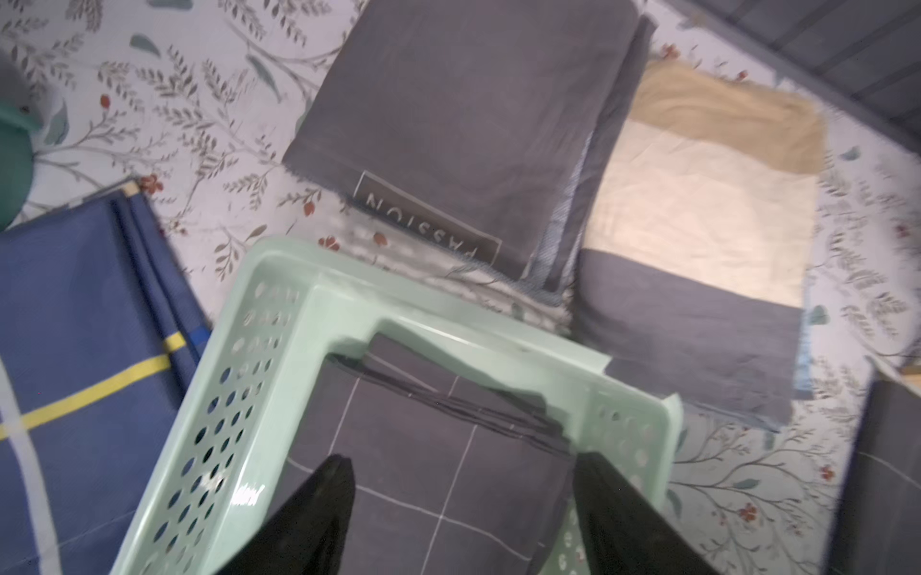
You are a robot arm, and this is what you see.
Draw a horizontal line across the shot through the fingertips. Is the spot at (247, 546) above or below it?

Below.

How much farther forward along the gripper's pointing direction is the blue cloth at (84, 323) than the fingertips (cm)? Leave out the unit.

11.1

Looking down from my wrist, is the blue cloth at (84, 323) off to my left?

Yes.

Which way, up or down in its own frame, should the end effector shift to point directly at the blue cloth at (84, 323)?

down

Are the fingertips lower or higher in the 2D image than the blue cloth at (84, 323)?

Lower.

